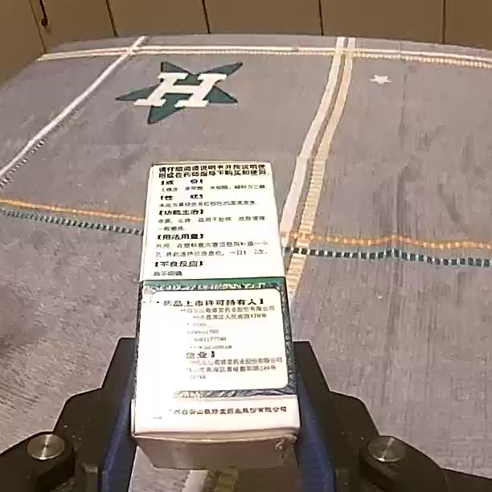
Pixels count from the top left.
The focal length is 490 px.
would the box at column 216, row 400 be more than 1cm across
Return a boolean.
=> true
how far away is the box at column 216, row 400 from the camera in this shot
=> 9.5cm or so.
